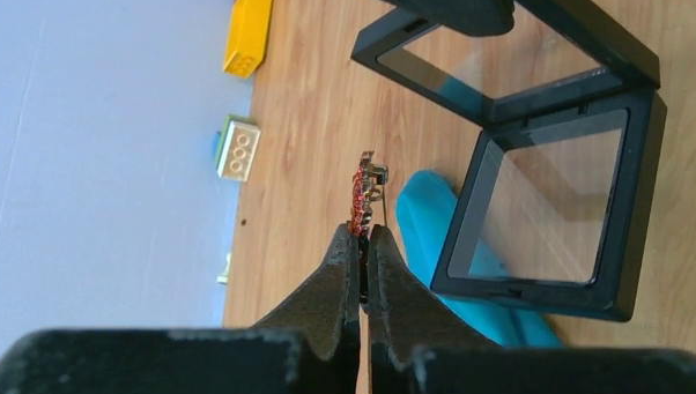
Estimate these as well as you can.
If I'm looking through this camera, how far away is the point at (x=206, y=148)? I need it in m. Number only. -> 0.628
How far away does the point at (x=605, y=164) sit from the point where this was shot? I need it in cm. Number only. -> 14.4
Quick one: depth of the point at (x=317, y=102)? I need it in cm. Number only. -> 44.3
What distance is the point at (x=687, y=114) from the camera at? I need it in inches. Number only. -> 6.3
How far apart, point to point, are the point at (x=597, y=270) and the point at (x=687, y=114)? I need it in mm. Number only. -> 72
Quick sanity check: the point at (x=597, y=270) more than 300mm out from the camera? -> Nope.
